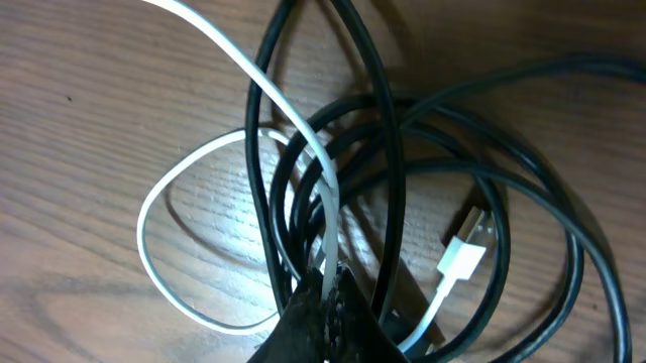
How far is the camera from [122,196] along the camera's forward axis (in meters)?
0.146

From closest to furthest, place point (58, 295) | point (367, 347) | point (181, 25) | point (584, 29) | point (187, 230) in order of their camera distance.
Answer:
point (367, 347) < point (584, 29) < point (181, 25) < point (187, 230) < point (58, 295)

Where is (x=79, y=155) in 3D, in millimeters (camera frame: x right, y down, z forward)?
(-107, -11, 145)

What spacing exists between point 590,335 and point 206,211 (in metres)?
0.157

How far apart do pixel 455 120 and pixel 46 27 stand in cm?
16.2

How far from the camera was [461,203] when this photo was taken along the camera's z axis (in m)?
0.117

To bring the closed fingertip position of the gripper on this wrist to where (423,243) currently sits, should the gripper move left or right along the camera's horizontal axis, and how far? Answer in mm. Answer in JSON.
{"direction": "right", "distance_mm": 39}

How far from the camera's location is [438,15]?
0.103m

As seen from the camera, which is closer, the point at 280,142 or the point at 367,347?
the point at 367,347

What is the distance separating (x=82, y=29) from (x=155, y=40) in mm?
33

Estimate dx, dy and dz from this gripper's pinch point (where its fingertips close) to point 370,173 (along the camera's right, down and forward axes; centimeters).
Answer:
(1.9, -3.7, 2.4)

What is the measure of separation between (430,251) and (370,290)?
0.030 meters

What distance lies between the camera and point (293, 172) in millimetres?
125

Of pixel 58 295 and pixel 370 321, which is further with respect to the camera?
pixel 58 295

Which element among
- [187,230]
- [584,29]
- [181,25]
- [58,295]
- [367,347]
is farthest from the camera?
[58,295]

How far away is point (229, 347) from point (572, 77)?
0.176 metres

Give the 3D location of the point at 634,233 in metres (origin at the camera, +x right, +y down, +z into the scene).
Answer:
(0.105, 0.018, 0.108)

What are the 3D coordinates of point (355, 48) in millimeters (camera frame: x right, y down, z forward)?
(12, -44, 110)

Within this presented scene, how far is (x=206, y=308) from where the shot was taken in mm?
154

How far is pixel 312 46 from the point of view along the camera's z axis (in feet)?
0.369

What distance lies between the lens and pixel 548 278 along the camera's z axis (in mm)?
118

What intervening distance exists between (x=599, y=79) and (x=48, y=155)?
21.5cm

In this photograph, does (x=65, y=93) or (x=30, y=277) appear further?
(x=30, y=277)

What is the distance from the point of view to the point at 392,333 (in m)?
0.133

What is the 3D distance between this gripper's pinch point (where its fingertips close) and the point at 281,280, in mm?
26

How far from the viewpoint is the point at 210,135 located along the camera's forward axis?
12.9 cm

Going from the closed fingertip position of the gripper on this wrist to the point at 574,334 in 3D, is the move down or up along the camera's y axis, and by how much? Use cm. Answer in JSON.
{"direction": "down", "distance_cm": 2.3}
